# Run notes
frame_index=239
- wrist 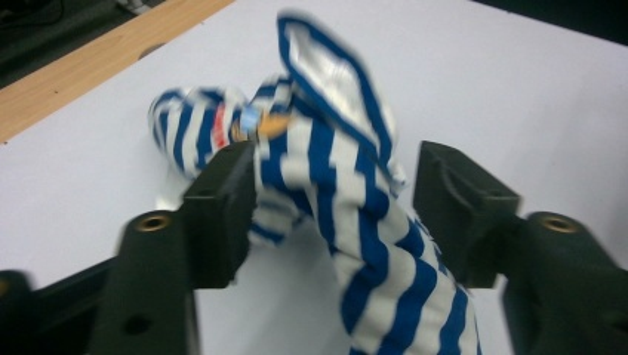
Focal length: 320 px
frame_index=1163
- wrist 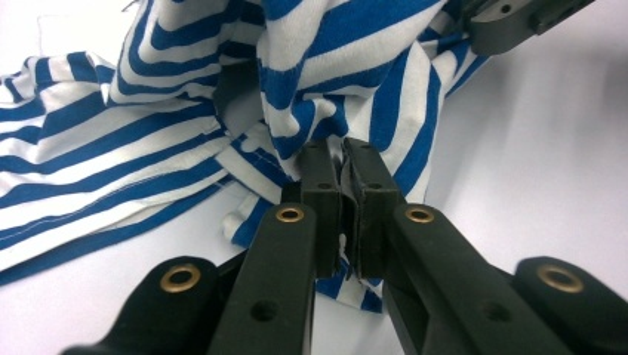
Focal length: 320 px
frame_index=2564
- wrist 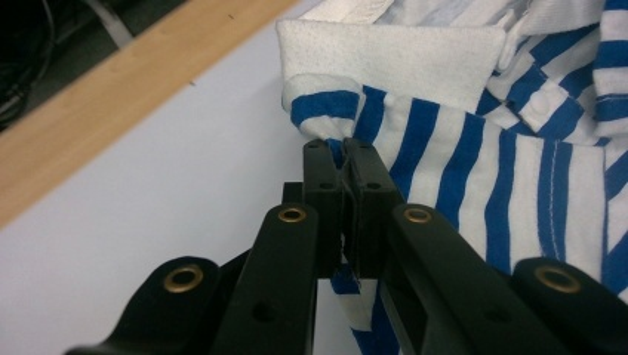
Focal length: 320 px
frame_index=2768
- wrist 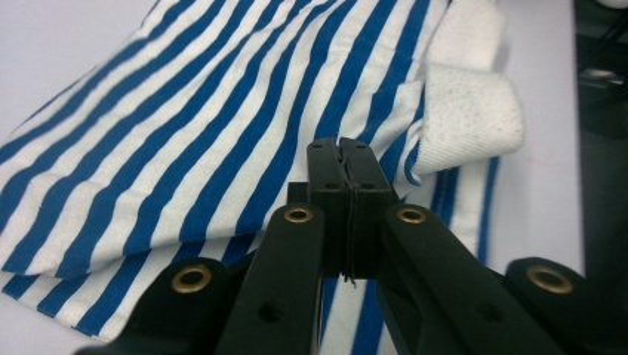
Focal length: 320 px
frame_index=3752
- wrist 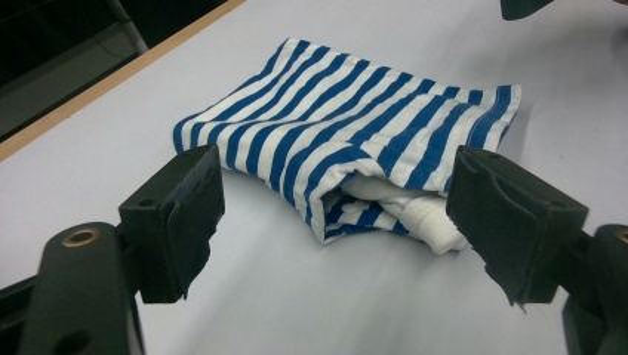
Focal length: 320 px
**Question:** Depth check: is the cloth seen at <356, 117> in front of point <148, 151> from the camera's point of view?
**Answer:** Yep.

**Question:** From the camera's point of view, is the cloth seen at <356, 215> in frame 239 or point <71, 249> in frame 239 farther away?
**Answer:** point <71, 249> in frame 239

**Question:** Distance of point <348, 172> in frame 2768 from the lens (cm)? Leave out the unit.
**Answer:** 9.0

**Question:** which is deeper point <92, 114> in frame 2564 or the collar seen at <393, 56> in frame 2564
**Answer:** point <92, 114> in frame 2564

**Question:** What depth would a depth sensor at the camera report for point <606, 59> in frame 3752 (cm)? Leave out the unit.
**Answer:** 23.8

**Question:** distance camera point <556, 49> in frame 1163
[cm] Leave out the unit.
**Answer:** 20.6

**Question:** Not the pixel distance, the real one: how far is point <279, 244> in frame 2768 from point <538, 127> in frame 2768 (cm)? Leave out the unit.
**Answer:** 14.3

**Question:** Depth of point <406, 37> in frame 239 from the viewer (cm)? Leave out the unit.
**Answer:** 31.4

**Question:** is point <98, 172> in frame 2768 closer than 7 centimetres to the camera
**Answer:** Nope.

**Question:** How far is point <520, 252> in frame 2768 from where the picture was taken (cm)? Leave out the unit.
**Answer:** 11.9

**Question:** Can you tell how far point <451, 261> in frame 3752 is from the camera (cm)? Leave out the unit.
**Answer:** 15.7

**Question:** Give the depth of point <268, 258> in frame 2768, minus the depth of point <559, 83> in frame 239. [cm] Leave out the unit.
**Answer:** -21.6

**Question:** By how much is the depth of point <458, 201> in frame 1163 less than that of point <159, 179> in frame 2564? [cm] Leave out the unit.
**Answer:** 3.1

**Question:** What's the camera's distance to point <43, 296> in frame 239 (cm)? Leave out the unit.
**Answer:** 6.2

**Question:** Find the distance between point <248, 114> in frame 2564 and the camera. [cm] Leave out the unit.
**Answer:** 17.8

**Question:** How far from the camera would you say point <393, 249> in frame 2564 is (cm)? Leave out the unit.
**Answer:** 7.2

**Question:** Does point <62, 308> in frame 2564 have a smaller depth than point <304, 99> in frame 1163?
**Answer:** Nope.

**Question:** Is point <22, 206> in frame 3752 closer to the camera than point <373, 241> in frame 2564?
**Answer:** Nope.

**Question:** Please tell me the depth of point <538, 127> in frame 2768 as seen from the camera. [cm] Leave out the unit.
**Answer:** 14.8

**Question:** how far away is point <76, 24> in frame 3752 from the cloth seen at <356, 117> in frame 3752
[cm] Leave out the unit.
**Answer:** 180.8

